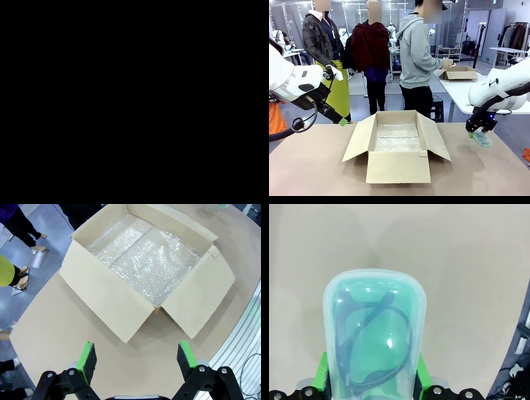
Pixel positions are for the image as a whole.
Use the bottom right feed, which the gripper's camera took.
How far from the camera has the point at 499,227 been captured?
0.20 m

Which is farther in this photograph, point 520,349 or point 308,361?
point 520,349

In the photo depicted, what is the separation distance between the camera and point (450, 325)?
221 millimetres

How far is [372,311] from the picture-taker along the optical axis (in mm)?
110

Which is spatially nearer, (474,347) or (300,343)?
(300,343)

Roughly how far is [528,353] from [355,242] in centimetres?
157.4

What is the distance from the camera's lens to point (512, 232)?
0.661 feet

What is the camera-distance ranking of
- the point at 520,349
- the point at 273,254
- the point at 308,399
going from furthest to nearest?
the point at 520,349 → the point at 273,254 → the point at 308,399

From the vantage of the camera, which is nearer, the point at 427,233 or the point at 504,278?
the point at 427,233

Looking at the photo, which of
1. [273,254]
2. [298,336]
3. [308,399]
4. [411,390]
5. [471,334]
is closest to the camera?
[308,399]

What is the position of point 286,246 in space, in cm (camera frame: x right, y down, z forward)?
(-11.5, -5.8, 18.1)

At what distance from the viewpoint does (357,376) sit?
0.378 ft

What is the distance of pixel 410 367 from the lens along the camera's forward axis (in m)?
0.12

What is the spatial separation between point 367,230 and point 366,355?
0.12 metres

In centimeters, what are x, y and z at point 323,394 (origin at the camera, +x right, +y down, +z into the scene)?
(-4.0, 5.0, 9.6)

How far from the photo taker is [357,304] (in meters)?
0.11

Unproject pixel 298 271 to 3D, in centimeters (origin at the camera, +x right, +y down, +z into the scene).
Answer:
(-10.3, -3.3, 18.9)

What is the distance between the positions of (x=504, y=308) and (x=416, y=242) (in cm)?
13.1

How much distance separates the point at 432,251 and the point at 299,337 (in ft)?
0.56

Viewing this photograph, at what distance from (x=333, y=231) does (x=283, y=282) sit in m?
0.08

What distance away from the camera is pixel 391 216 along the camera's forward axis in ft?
0.61

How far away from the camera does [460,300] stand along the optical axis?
0.705 ft

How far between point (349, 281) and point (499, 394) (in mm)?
1658
